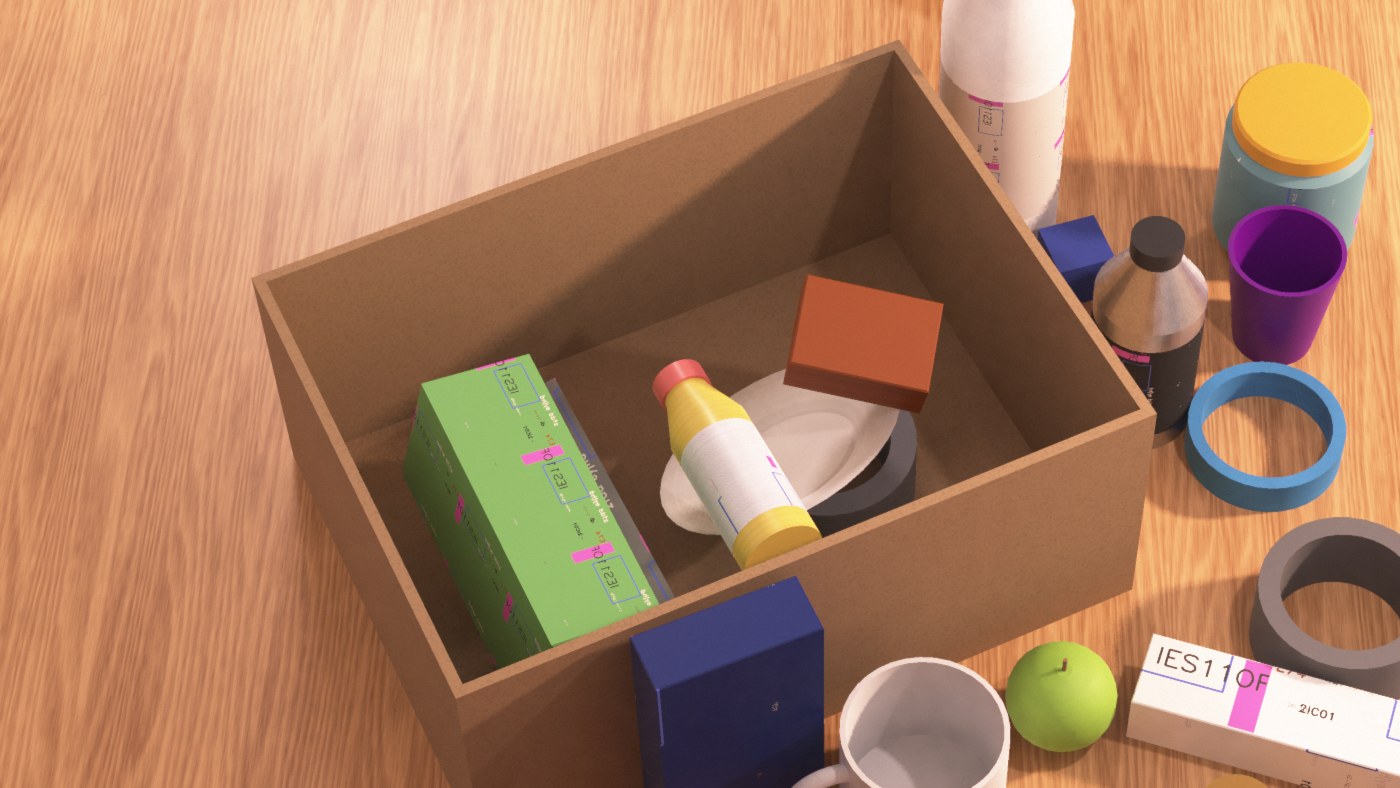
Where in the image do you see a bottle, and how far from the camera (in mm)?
(1155, 319), 1765 mm

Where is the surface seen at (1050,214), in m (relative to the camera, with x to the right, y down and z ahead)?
(0.215, -0.110, 1.931)

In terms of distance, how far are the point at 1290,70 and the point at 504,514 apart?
0.576 meters

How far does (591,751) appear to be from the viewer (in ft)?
5.481

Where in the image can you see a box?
(518, 512)

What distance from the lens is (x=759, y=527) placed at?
1.648m

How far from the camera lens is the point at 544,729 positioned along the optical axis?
64.28 inches

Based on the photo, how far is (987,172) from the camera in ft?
5.795

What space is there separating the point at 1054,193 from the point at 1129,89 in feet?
0.470

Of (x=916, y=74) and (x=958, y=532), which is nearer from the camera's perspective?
(x=958, y=532)

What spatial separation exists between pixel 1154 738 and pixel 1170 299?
244mm

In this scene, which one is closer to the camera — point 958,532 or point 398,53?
point 958,532

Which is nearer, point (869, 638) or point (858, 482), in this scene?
point (869, 638)

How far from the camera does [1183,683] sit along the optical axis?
171.7 centimetres

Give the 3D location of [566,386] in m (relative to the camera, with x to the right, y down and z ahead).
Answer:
(-0.080, -0.005, 1.896)

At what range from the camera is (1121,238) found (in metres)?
1.954

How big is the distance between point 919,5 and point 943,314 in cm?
26.2

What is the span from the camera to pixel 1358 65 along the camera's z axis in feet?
6.668

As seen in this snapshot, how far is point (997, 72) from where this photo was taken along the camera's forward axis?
1.804m
